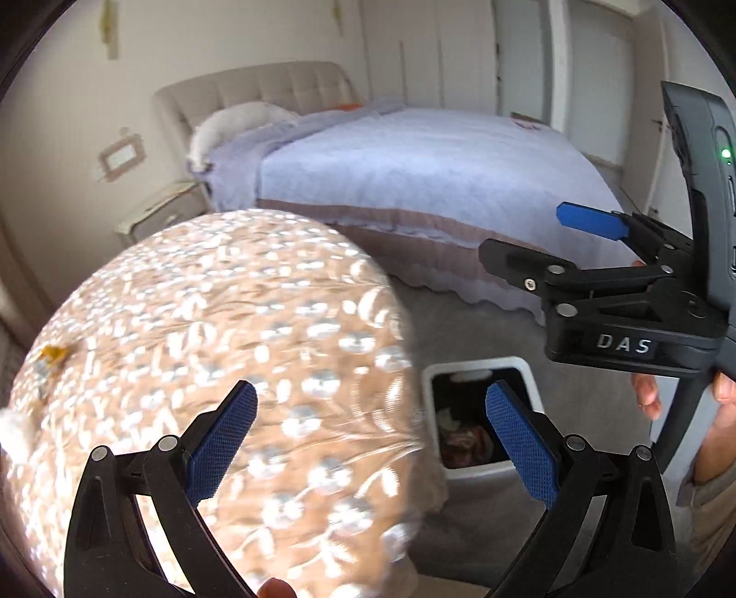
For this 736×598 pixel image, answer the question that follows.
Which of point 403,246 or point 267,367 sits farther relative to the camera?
point 403,246

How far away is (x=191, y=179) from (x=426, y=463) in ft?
5.49

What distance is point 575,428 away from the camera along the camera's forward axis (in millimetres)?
597

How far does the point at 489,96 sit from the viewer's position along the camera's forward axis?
7.154 ft

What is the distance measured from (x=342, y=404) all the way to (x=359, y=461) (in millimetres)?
42

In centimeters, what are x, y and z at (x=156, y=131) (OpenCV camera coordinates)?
(-121.4, -100.5, 102.4)

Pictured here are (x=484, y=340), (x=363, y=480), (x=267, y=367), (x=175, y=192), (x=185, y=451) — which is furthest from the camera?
(x=175, y=192)

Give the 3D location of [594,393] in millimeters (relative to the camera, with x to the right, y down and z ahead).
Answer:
(706, 270, 653)

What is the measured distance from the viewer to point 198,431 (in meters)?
0.07

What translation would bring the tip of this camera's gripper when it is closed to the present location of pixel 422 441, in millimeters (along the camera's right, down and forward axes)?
(33, 48, 29)

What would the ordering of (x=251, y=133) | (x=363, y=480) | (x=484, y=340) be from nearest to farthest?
1. (x=363, y=480)
2. (x=484, y=340)
3. (x=251, y=133)

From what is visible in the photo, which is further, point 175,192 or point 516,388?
point 175,192

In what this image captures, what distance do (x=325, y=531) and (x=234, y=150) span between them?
4.666 ft

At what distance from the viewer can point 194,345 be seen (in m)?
0.23

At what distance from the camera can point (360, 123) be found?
132.3 cm

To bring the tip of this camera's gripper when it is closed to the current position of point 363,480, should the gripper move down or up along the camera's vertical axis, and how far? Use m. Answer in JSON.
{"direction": "down", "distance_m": 0.065}

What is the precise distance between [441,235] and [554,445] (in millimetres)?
818

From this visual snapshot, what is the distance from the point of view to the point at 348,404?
182mm

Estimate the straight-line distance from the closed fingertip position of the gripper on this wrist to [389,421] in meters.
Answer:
0.06

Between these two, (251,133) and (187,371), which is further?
(251,133)

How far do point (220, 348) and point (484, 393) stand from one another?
1.685 ft

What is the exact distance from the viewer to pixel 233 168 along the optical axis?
3.391 ft

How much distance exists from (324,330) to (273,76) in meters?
2.23

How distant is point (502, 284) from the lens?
0.84m

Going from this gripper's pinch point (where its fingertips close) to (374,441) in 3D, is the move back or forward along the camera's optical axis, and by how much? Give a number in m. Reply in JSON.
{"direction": "forward", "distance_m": 0.030}

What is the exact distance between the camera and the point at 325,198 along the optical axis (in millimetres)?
944

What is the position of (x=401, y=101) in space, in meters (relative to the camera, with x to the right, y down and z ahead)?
(0.369, -2.401, 2.654)
